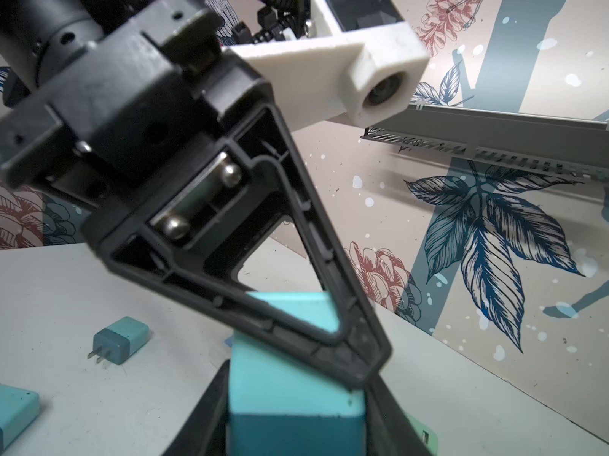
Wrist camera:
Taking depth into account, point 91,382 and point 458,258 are 0.637 m apart.
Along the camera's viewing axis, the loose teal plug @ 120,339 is 0.303 m out.
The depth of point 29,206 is 0.498 m.
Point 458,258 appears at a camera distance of 0.559 m.
